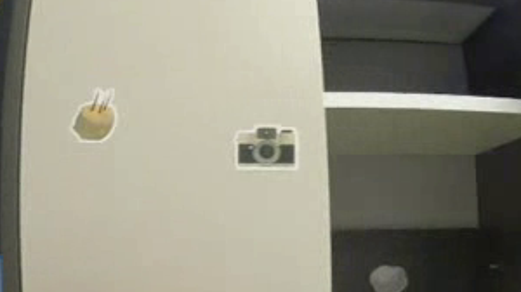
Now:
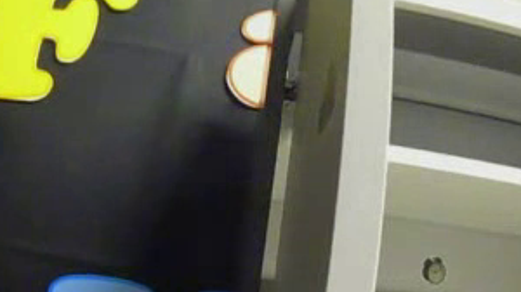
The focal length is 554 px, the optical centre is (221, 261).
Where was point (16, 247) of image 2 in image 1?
out of view
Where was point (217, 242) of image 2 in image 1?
hidden
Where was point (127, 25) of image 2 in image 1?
out of view
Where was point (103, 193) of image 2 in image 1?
out of view
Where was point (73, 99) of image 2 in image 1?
out of view
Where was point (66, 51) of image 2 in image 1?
out of view
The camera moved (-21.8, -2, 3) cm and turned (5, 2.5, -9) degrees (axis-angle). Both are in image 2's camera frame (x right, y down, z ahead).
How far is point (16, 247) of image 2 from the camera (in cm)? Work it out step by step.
Same point in image 1: out of view, so can't triangulate
Estimated depth ≈ 79.6 cm
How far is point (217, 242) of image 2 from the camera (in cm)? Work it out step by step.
Same point in image 1: hidden, so can't triangulate
Estimated depth ≈ 81.4 cm
